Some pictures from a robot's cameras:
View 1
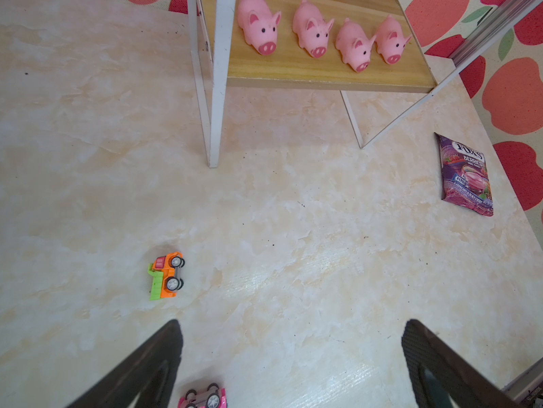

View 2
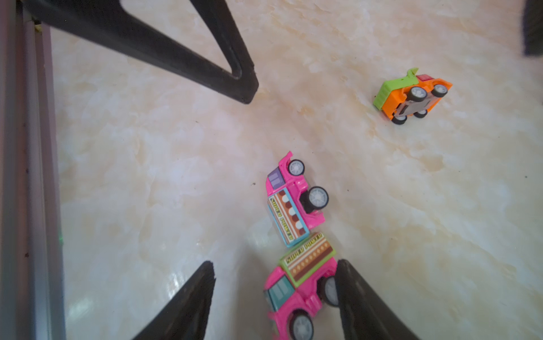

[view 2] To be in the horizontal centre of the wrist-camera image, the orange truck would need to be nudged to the left.
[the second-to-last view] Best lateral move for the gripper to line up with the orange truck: left.
